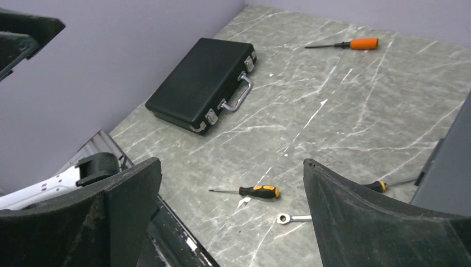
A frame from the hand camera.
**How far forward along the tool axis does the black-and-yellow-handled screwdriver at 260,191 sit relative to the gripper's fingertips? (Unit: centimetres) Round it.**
14

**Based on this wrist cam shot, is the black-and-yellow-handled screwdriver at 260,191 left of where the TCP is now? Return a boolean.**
false

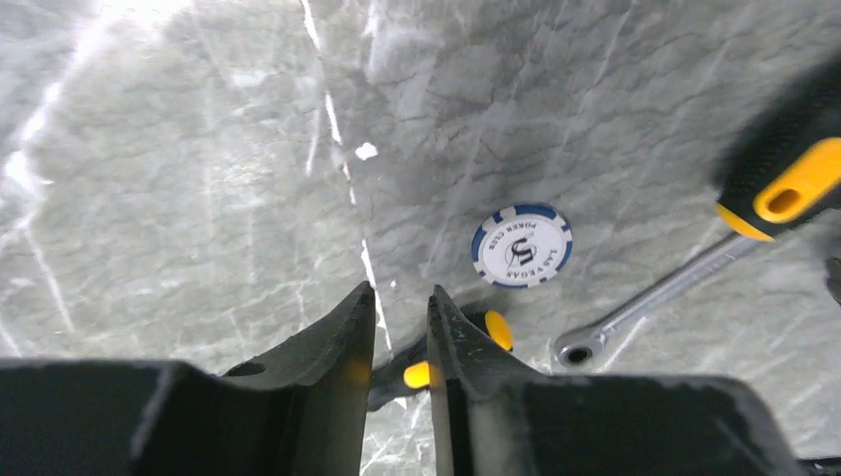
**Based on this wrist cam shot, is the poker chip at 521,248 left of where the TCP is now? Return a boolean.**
false

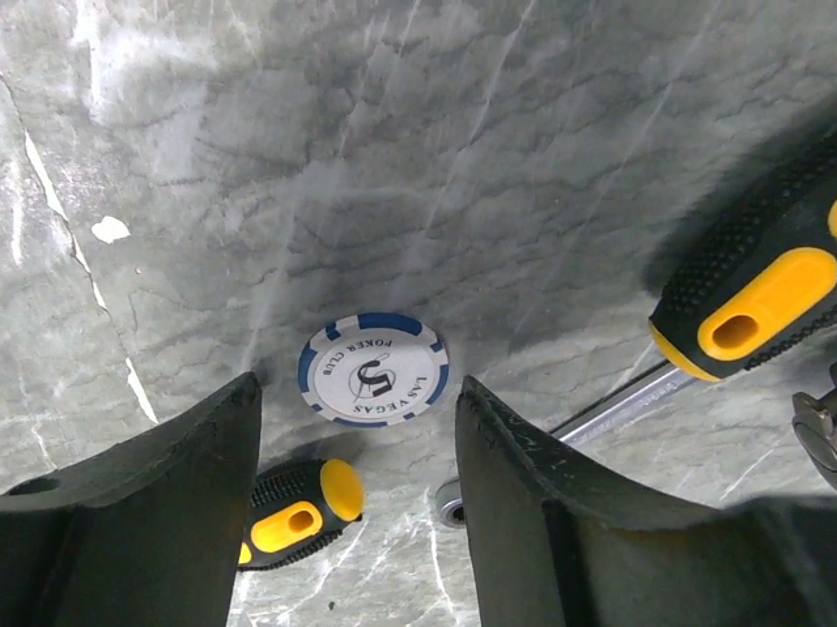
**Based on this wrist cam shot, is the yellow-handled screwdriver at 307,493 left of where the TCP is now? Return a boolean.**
true

